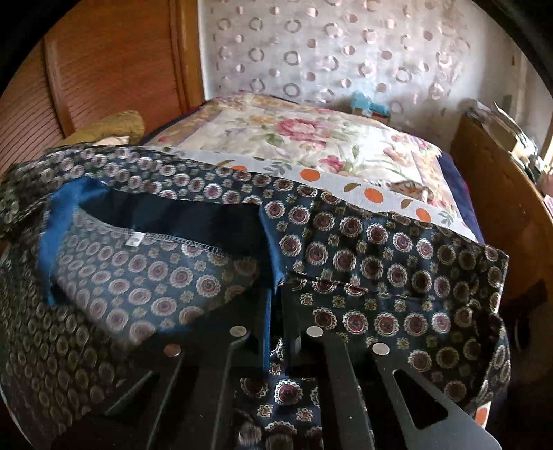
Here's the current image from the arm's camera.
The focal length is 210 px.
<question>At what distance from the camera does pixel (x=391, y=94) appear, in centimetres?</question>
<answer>It's roughly 133.7 cm from the lens.</answer>
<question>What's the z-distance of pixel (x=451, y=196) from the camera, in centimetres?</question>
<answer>Depth: 68.9 cm.</answer>
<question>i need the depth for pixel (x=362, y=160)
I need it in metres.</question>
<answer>Looks like 0.753 m.</answer>
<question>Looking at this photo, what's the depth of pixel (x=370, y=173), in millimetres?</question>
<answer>It's 700 mm away.</answer>
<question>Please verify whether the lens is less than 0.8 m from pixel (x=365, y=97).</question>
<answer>No</answer>
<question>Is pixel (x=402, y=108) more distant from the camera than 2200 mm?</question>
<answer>No</answer>
